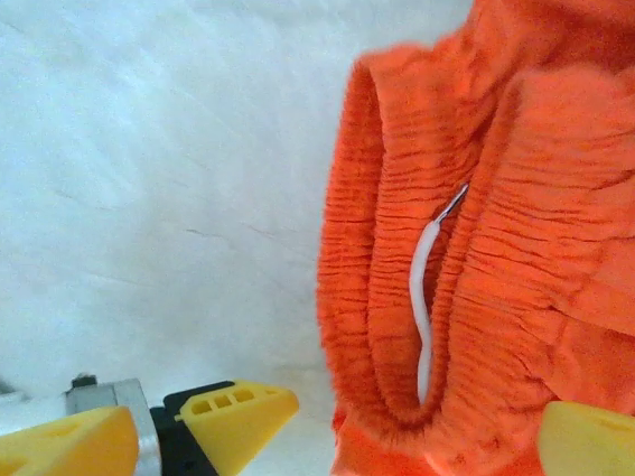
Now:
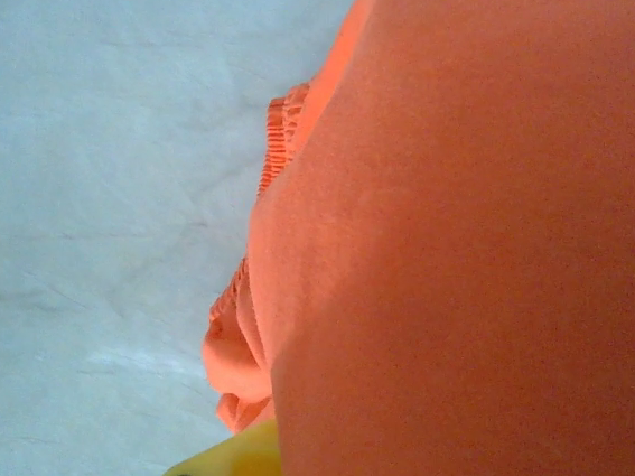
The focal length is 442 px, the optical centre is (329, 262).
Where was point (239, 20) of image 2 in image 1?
out of view
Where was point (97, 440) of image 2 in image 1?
out of view
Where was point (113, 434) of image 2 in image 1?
out of view
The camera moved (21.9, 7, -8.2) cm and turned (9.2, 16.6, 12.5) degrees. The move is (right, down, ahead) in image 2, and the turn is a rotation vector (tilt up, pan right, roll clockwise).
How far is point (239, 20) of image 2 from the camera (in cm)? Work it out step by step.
In image 1: out of view, so can't triangulate
Depth ≈ 26.5 cm
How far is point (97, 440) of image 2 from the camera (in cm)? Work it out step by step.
In image 1: out of view, so can't triangulate
Depth ≈ 32.9 cm
